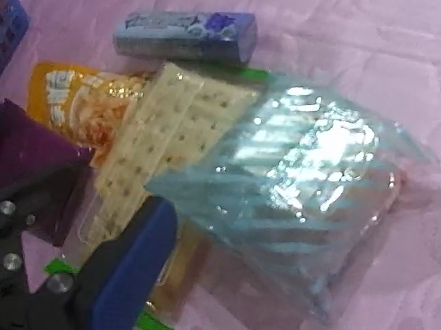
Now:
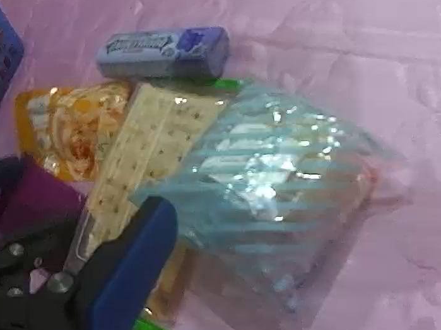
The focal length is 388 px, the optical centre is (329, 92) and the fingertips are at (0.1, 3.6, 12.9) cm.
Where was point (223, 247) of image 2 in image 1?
[252, 244]
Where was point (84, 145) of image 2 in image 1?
[103, 131]
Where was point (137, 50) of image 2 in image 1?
[160, 26]
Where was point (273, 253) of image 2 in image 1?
[310, 250]
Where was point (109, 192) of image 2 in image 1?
[120, 173]
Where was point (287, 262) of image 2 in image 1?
[320, 262]
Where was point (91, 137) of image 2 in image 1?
[113, 124]
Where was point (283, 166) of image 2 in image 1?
[323, 163]
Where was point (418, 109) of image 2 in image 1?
out of view
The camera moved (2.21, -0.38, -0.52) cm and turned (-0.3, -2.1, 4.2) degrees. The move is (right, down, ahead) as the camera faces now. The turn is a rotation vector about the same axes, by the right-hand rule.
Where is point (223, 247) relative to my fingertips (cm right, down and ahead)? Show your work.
Match in image 1: (252, 244)
Lens distortion: too large to triangulate
Estimated depth ≈ 12.0 cm
Right of the camera ≈ -3.6 cm
Down from the camera ≈ 5.2 cm
From the fingertips = (right, down, depth) − fingertips = (-3.6, 5.2, 12.0) − (0.1, 3.6, 12.9) = (-3.7, 1.6, -0.9) cm
Between the fingers? maybe
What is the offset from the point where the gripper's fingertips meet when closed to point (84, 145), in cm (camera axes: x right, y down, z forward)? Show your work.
Match in image 1: (103, 131)
Lens distortion: too large to triangulate
Estimated depth ≈ 18.2 cm
Right of the camera ≈ -13.6 cm
Down from the camera ≈ 3.0 cm
From the fingertips = (right, down, depth) − fingertips = (-13.6, 3.0, 18.2) − (0.1, 3.6, 12.9) = (-13.7, -0.6, 5.3) cm
Between the fingers? no
